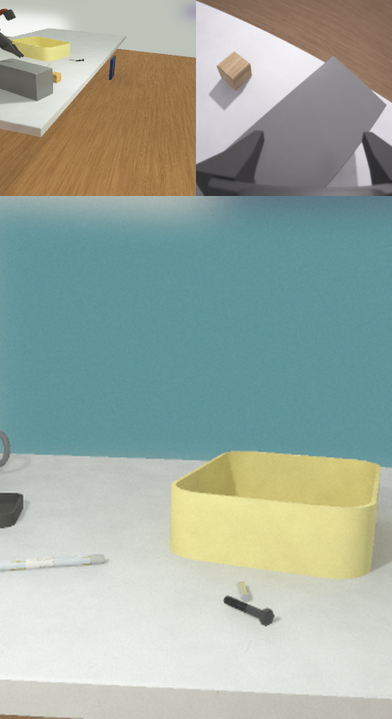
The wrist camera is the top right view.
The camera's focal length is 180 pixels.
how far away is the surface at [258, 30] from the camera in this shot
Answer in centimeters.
around 31.2 cm
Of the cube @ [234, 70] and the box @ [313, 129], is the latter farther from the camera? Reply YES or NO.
NO
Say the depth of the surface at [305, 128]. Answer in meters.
around 0.151 m
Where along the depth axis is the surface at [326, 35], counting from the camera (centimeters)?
around 141.7 cm
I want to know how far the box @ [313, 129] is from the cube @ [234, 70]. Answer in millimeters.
around 142 mm
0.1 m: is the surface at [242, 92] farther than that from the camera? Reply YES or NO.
YES
